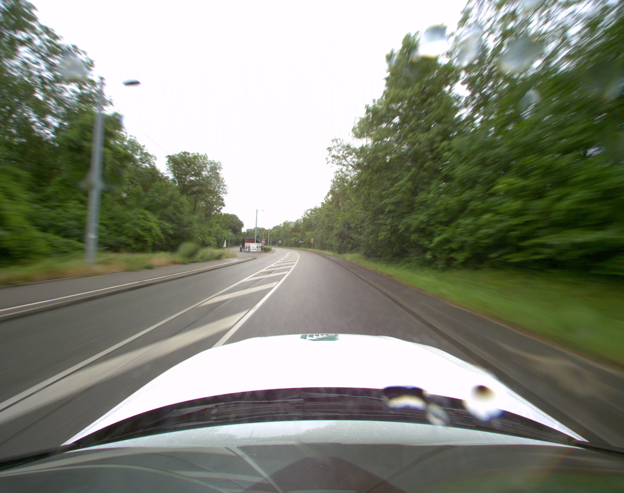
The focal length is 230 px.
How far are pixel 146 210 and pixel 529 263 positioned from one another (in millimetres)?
26350

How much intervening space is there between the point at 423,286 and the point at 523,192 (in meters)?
4.63

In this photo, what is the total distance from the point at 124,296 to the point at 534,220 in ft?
43.1

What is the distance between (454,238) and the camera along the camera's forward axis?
10.5 m

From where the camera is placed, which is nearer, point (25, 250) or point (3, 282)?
point (3, 282)

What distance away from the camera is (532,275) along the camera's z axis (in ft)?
24.8

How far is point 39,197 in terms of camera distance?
663 inches

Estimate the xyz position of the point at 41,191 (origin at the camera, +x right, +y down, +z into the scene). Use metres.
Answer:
(-21.13, -4.08, 17.97)

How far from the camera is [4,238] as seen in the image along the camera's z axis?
8.21 metres

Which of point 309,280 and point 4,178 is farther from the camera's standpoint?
point 4,178

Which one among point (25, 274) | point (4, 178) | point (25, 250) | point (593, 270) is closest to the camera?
point (593, 270)

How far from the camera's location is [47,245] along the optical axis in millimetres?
10255

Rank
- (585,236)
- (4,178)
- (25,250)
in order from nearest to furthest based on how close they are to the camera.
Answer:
1. (585,236)
2. (25,250)
3. (4,178)

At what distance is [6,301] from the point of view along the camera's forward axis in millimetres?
5903

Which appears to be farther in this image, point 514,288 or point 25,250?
point 25,250

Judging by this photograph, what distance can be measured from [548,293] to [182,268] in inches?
662

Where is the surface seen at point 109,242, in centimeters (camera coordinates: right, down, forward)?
(-1473, -16, 1661)

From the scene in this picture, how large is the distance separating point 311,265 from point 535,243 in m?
13.9

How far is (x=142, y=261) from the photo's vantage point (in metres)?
13.5

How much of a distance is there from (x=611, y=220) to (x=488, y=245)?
3.70m

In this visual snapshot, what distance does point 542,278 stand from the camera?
709 cm

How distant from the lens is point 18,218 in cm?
860

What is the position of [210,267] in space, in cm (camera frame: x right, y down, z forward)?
(-739, 152, 1628)
